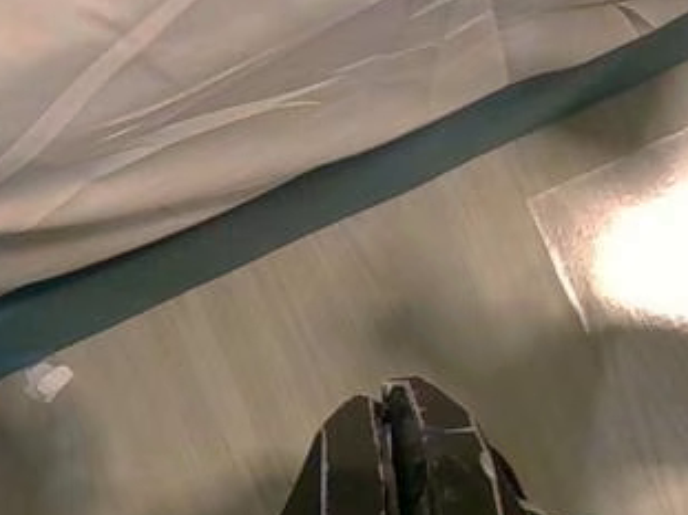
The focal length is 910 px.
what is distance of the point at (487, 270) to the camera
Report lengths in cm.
66.0 cm from the camera.
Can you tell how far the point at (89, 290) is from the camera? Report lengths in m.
It's roughly 0.535 m from the lens.
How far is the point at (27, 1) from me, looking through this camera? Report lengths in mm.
The depth is 290 mm.
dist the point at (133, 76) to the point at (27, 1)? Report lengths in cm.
Approximately 4.1 cm.
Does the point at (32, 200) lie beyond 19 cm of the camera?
Yes
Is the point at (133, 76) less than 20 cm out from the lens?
No
